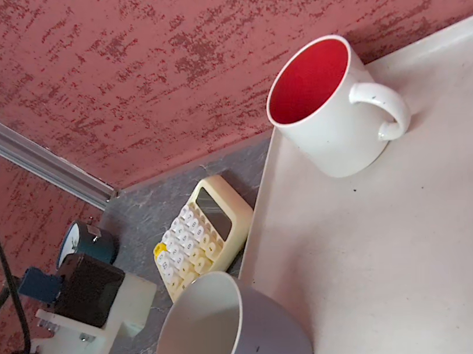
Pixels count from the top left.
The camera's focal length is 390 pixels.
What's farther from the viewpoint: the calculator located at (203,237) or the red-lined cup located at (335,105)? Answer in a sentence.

Of the calculator located at (203,237) and the red-lined cup located at (335,105), the one sitting further away is the calculator.

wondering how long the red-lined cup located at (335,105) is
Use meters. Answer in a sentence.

The object referred to as the red-lined cup located at (335,105) is roughly 0.111m long.

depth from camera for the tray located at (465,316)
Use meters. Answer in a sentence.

The tray located at (465,316) has a depth from the camera of 0.246m.

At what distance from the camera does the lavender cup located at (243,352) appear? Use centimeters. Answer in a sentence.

In this image, the depth of the lavender cup located at (243,352) is roughly 24.7cm.

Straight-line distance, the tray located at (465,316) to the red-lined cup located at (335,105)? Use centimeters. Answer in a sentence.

The tray located at (465,316) and the red-lined cup located at (335,105) are 16.4cm apart.

